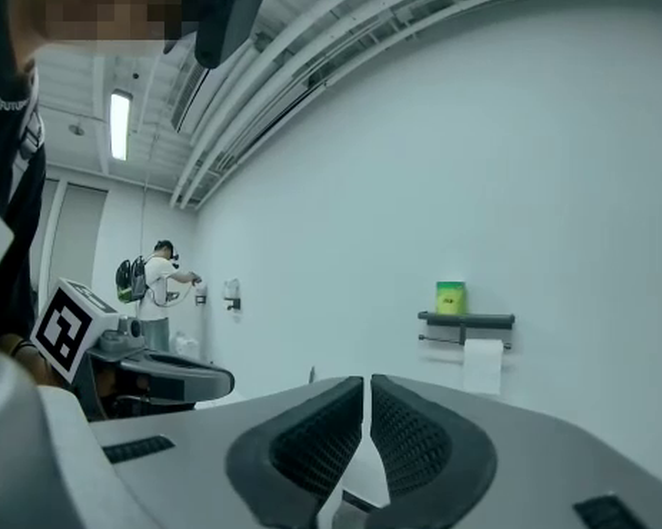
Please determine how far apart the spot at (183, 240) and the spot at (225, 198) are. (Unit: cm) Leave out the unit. 154.6
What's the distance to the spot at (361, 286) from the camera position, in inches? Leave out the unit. 36.8
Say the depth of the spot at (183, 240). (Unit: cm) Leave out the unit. 338.9
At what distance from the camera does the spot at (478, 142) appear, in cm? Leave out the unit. 62.3
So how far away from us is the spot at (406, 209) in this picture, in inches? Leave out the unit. 32.1
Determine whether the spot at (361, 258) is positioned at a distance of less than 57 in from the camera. Yes.
